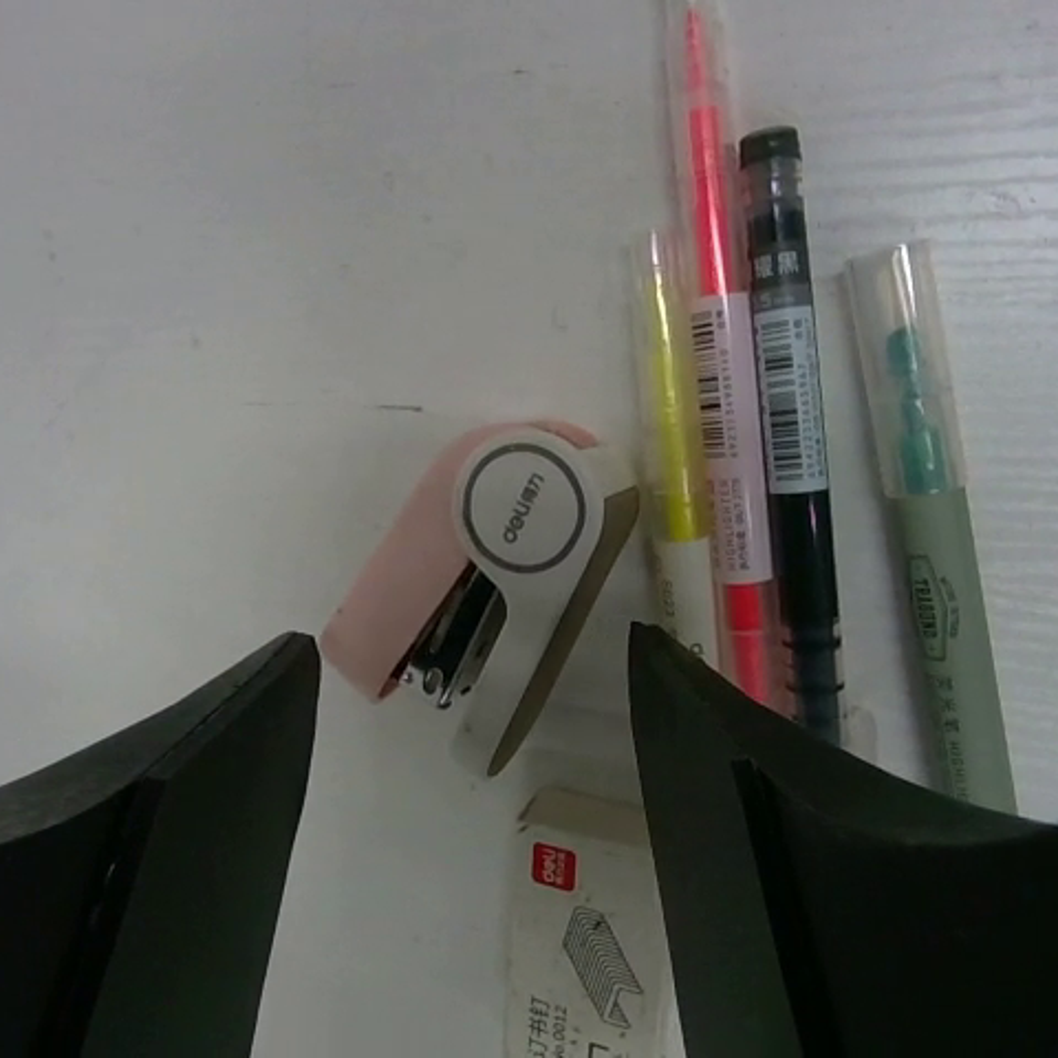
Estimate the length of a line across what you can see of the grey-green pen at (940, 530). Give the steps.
Actual size ~ 1.0 cm
Endpoints: (902, 537), (971, 525)
Apparent size = sqrt((971 - 902)**2 + (537 - 525)**2) = 70 px
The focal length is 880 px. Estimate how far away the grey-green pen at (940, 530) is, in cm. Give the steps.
Depth = focal length * actual size / apparent size = 880 * 1.0 / 70 = 12.6 cm
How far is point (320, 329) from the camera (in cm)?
17.7
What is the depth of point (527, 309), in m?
0.161
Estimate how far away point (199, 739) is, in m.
0.096
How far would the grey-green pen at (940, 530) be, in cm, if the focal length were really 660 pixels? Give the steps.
Depth = focal length * actual size / apparent size = 660 * 1.0 / 70 = 9.4 cm
